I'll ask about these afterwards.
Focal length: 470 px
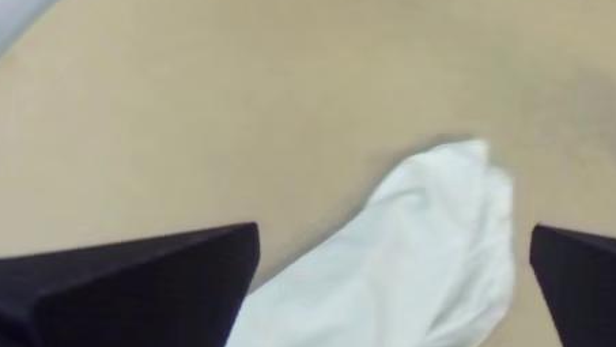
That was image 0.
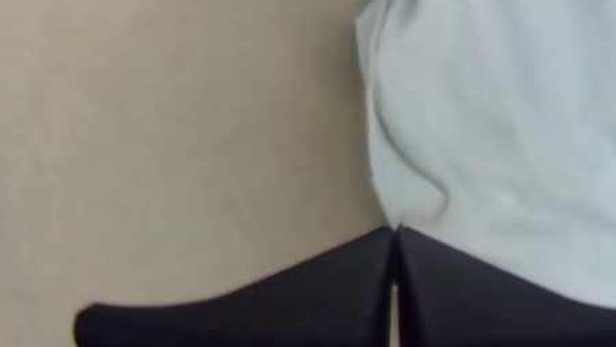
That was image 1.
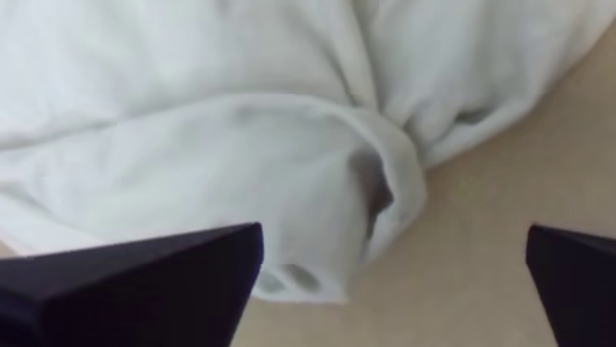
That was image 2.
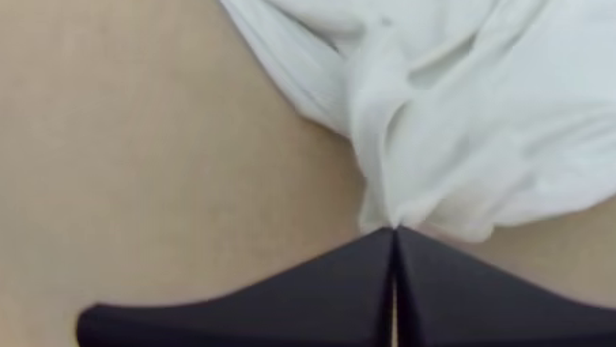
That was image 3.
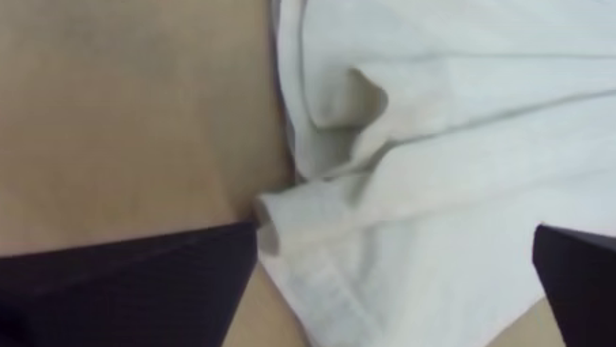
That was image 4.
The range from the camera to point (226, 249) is 3.8 inches.
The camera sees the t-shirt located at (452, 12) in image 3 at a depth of 11.8 inches.
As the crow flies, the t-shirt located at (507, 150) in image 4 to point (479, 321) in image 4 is 3.4 inches.
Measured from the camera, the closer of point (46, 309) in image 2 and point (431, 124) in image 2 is point (46, 309) in image 2.
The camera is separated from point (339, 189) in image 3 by 11.6 inches.
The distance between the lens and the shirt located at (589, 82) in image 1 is 6.7 inches.
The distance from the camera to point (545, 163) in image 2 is 6.3 inches.
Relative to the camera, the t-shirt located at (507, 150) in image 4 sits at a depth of 7.8 inches.
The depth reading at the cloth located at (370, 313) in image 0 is 14.0 inches.
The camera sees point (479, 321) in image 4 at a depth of 8.4 inches.
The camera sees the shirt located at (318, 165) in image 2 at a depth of 6.5 inches.
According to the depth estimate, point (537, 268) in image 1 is 7.3 inches from the camera.
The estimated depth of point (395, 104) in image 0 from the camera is 16.3 inches.
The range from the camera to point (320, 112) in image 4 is 6.4 inches.
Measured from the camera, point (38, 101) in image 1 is 7.0 inches away.
